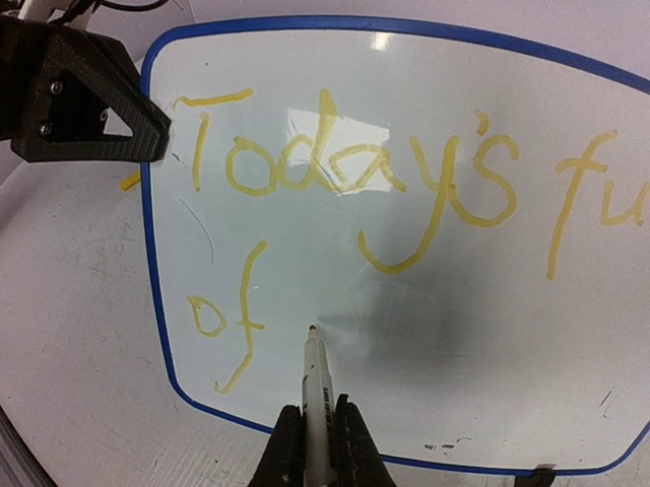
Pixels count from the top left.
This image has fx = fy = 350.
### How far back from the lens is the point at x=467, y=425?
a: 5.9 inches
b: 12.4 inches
a

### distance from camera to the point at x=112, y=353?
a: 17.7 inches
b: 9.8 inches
b

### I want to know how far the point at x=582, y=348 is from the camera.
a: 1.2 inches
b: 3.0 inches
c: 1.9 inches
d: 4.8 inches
d

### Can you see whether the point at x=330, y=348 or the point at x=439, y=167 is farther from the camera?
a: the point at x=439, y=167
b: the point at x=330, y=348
b

